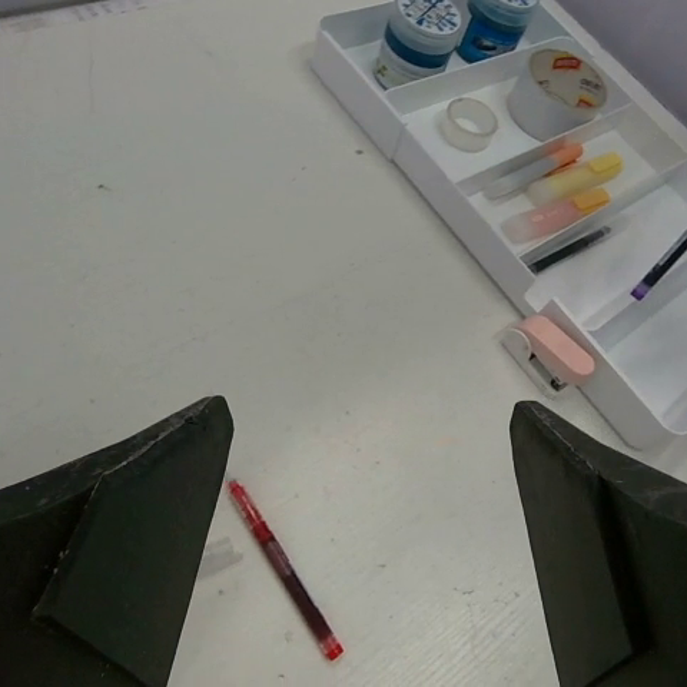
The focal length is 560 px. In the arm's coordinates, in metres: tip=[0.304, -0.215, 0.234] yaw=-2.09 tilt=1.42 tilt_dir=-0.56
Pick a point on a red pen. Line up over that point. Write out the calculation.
Red pen: at (331, 647)
Where the gripper would land: (281, 552)
Offset right in the image ≈ 0.032 m
Offset up in the image ≈ -0.048 m
Image right, in the arm's axes = (cos(yaw), sin(yaw)) = (cos(-2.09), sin(-2.09)) = (-0.496, -0.868)
Image up, in the arm's axes = (-sin(yaw), cos(yaw)) = (0.868, -0.496)
Move = offset right · image right + offset up · image up = 0.032 · (-0.496, -0.868) + (-0.048) · (0.868, -0.496) = (-0.058, -0.004) m
Goal = tip + move = (0.304, -0.215) + (-0.058, -0.004) = (0.246, -0.219) m
Distance to move = √((-0.058)² + (-0.004)²) = 0.058 m
Lined up already (within 0.02 m)? 0.058 ≥ 0.02, so no
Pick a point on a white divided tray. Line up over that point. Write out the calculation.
White divided tray: at (671, 351)
Where the gripper would land: (281, 552)
Offset right in the image ≈ 0.313 m
Offset up in the image ≈ 0.180 m
Image right, in the arm's axes = (cos(yaw), sin(yaw)) = (cos(-2.09), sin(-2.09)) = (-0.496, -0.868)
Image up, in the arm's axes = (-sin(yaw), cos(yaw)) = (0.868, -0.496)
Move = offset right · image right + offset up · image up = 0.313 · (-0.496, -0.868) + 0.180 · (0.868, -0.496) = (0.001, -0.361) m
Goal = tip + move = (0.304, -0.215) + (0.001, -0.361) = (0.305, -0.576) m
Distance to move = √(0.001² + (-0.361)²) = 0.361 m
Lined up already (within 0.02 m)? 0.361 ≥ 0.02, so no
